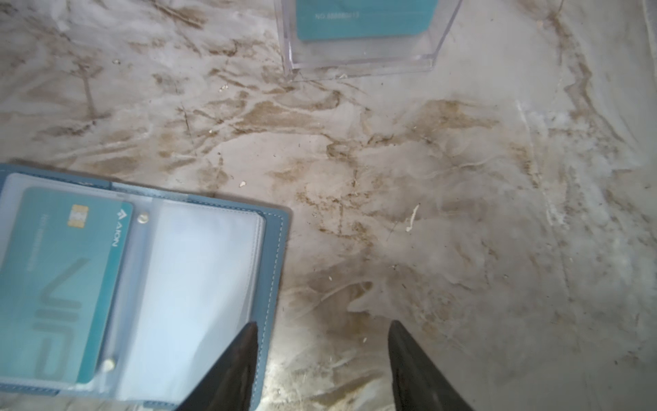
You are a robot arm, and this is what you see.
<question>Say the depth of point (359,94). (Unit: cm) Answer in JSON.</question>
<answer>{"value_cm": 15.5}</answer>
<question>In terms of depth, which comes first from the camera: point (149,76) or point (542,39)? Answer in JSON.</question>
<answer>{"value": "point (149,76)"}</answer>
<question>From the camera, how far is point (538,324)? (Unit: cm) Answer in JSON.</question>
<answer>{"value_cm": 15.2}</answer>
<question>What's the z-distance of point (467,257) from the camera? (Unit: cm) Answer in JSON.</question>
<answer>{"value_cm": 15.1}</answer>
<question>Does point (159,128) or point (563,222) sit farther from the camera? Answer in JSON.</question>
<answer>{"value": "point (563,222)"}</answer>
<question>Taking depth into account, what's the distance between point (159,128) and point (538,324)? (Unit: cm) Answer in JSON.</question>
<answer>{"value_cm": 26.8}</answer>
<question>If you measured straight from point (149,76) to point (359,94) with a ruler, what would you get? (Unit: cm) Answer in JSON.</question>
<answer>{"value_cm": 13.1}</answer>
<question>How far are point (467,257) and point (563,222) from each other? (Unit: cm) Answer in JSON.</question>
<answer>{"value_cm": 7.8}</answer>
